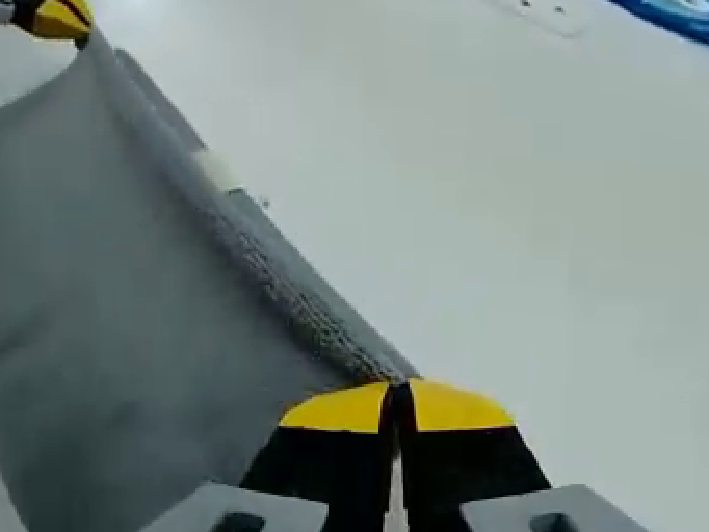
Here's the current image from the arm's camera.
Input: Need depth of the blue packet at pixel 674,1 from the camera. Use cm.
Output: Roughly 30.8 centimeters from the viewpoint.
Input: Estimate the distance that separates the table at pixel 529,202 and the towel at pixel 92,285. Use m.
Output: Around 0.222 meters, point to point.
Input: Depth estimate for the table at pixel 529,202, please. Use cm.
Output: It's about 21.6 centimeters away.
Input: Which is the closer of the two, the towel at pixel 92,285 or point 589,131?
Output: That would be the towel at pixel 92,285.
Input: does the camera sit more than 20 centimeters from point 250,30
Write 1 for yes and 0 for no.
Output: 1
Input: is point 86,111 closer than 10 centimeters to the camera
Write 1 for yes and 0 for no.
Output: 0
